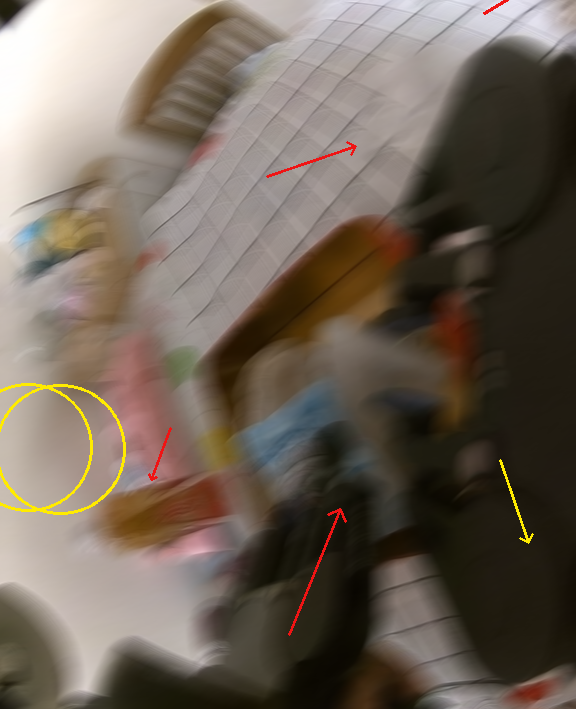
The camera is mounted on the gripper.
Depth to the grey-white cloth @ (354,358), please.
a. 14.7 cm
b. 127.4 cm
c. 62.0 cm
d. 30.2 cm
a

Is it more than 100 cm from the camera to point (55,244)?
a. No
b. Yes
a

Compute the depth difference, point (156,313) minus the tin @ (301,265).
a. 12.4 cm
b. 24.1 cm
b

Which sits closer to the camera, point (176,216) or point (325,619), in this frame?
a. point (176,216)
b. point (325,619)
b

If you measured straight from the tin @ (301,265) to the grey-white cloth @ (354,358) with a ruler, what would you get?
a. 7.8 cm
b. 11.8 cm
a

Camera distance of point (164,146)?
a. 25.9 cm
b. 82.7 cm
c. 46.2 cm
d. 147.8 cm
b

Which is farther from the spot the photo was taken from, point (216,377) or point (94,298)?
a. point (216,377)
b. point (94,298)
b

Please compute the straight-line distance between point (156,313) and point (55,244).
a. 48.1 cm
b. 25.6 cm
a

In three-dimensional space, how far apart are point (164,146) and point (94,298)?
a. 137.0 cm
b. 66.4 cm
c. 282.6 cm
b

